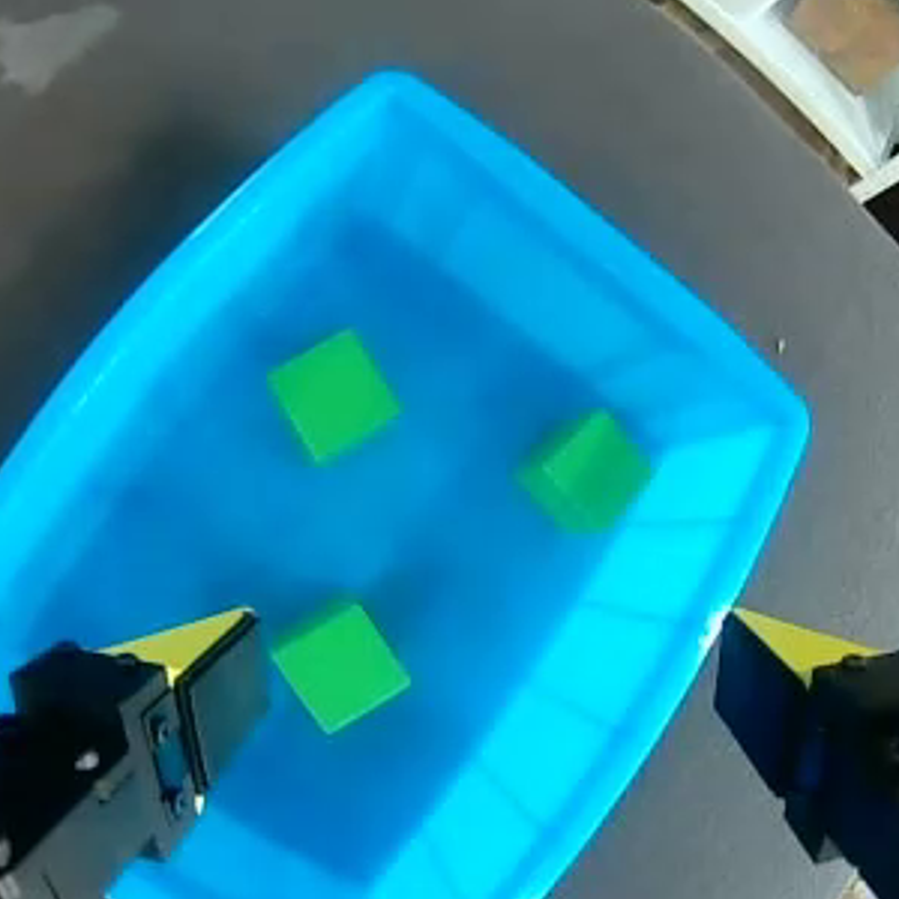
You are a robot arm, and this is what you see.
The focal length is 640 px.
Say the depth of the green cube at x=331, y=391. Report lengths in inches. 6.8 in
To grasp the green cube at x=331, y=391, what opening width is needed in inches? 1.1 in
